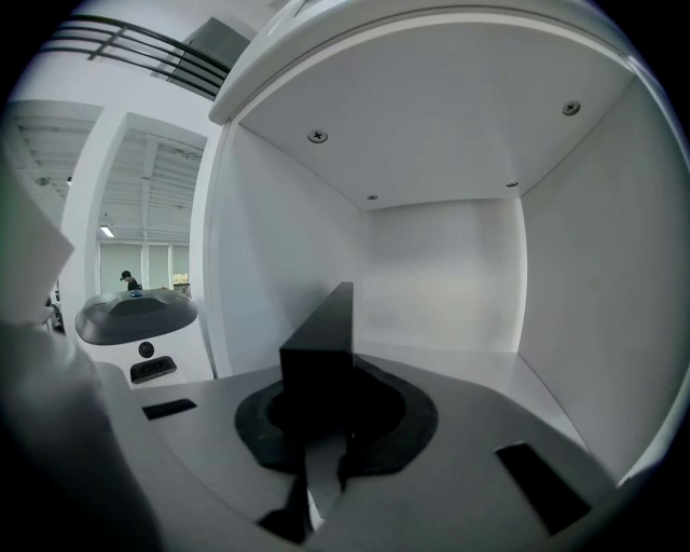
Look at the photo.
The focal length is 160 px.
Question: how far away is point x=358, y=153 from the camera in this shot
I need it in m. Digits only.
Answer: 0.123

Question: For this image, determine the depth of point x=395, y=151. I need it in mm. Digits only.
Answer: 117

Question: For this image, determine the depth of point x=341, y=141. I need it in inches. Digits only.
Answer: 4.2

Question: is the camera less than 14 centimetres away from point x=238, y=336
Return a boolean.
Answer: True

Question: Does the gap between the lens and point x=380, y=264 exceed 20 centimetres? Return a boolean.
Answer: True

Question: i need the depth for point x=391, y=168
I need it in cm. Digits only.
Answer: 14.4

